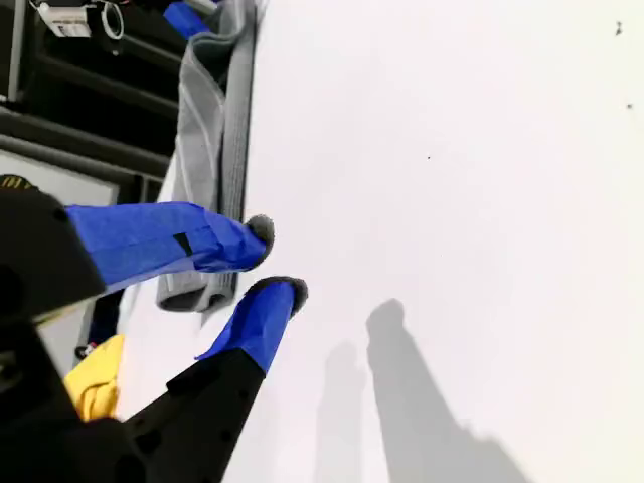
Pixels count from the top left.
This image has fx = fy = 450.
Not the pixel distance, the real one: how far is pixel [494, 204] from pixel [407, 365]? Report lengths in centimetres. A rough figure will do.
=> Around 5 centimetres.
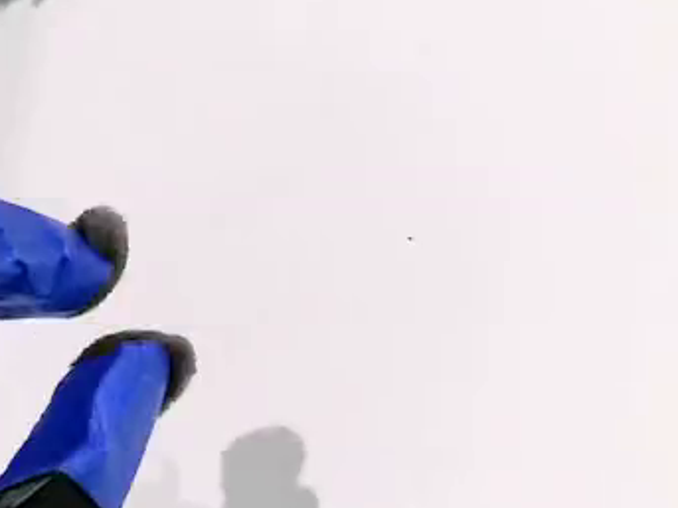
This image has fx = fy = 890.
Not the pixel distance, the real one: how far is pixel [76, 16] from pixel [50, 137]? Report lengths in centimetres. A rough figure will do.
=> Around 5 centimetres.
